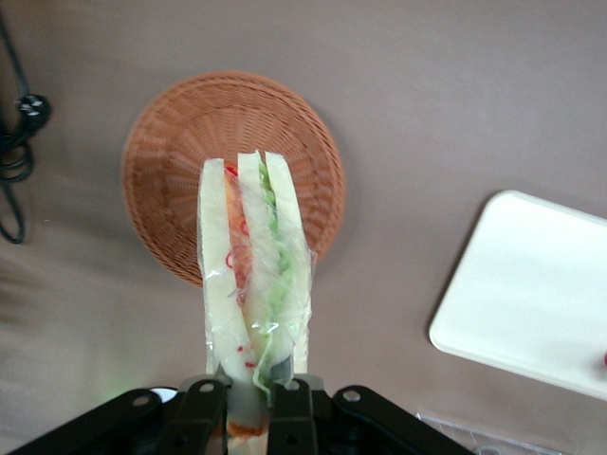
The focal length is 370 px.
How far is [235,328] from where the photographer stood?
134 mm

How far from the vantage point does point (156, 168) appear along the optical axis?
1.670 ft

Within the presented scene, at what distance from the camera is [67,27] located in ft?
1.59

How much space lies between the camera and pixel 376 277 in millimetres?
565

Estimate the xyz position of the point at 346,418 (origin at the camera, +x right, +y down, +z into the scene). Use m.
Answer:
(0.011, 0.052, 0.103)

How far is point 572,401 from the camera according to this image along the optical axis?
0.61 meters

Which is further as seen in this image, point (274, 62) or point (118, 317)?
point (118, 317)

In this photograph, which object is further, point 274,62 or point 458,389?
point 458,389

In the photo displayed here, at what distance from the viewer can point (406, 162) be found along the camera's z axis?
1.685 feet

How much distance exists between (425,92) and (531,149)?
167 mm

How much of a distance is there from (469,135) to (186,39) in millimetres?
400

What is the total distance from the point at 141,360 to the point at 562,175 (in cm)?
71.8

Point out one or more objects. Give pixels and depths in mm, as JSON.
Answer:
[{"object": "sandwich", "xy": [254, 269], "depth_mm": 144}, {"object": "empty basket", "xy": [162, 181], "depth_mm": 521}]

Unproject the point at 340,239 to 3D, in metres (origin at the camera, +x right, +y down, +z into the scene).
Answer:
(0.051, 0.010, 0.551)

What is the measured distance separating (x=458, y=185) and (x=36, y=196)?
62.7cm

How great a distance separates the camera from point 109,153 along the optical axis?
0.53 metres

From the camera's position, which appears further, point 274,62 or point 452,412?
point 452,412

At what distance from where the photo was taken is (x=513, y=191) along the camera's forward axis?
51.5 cm
